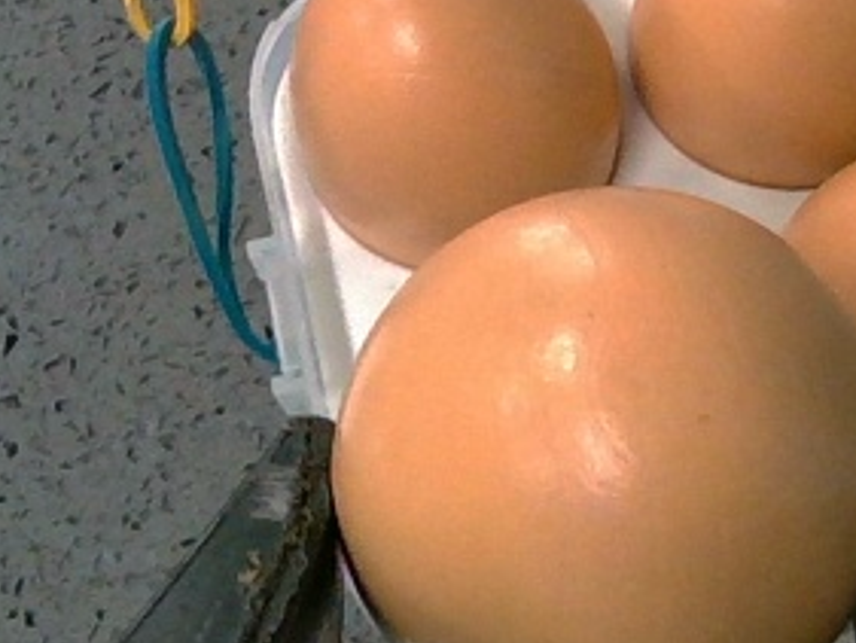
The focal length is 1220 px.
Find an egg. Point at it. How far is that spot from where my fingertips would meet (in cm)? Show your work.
Where the fingertips would meet: pixel (564, 455), depth: about 10.0 cm
Egg: pixel (610, 455), depth: about 8.0 cm
Forward = object depth - fingertip depth = 8.0 - 10.0 = -2.0 cm
Right of the fingertips: about 0.2 cm
Down from the fingertips: about -0.5 cm
Straight-line distance = sqrt(forward^2 + right^2 + down^2) = sqrt((-2.0)^2 + 0.2^2 + (-0.5)^2) = 2.1 cm
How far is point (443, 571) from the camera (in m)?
0.083
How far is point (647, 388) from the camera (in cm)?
8.1
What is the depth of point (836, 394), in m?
0.084
